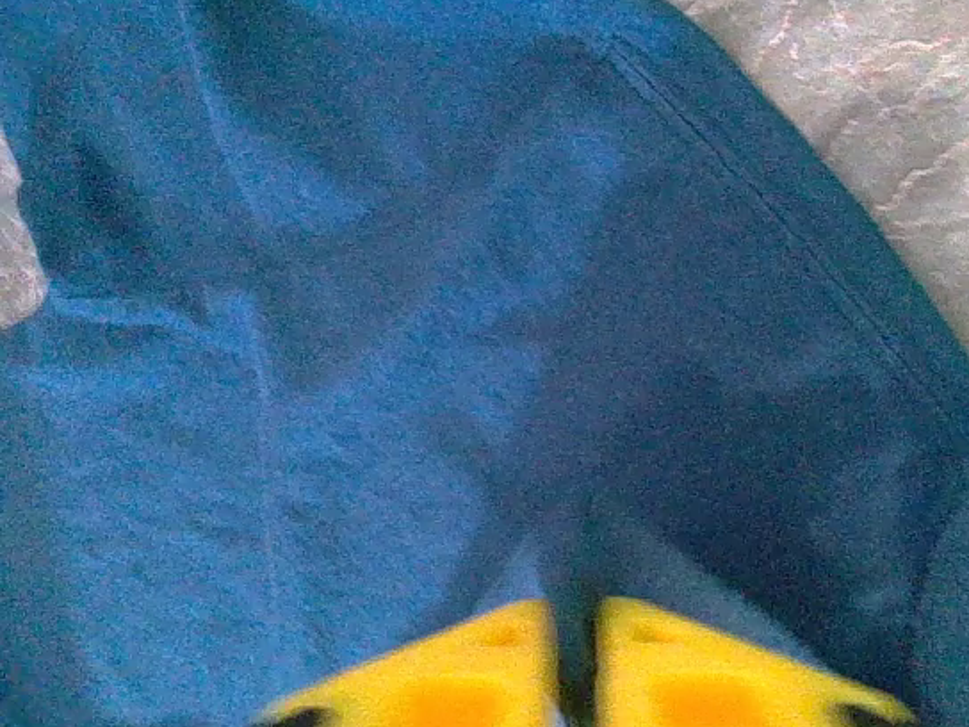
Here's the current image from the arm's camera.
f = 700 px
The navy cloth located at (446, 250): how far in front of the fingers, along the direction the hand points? Close to 112 mm.
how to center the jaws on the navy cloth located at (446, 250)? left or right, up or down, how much The offset is 35 mm left and 20 mm up.
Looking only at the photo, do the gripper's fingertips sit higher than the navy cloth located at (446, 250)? No.
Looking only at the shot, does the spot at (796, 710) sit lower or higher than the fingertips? The spot at (796, 710) is lower in the shot.
